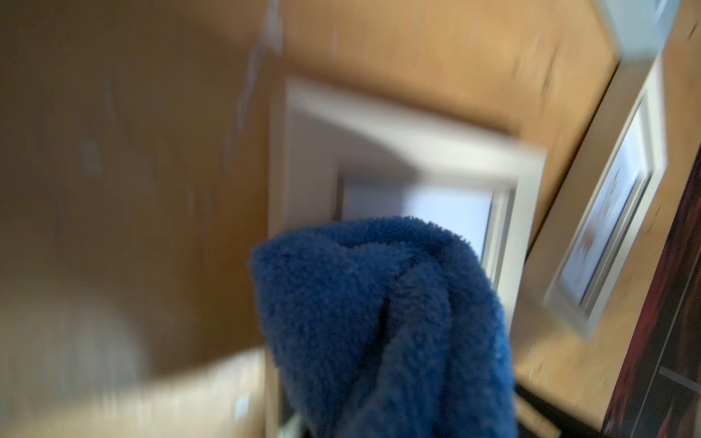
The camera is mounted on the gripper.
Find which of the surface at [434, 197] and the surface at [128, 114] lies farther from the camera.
The surface at [434, 197]

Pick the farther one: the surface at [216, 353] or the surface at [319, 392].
The surface at [216, 353]

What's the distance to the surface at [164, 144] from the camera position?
7.6 cm

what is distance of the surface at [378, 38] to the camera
9.9 cm

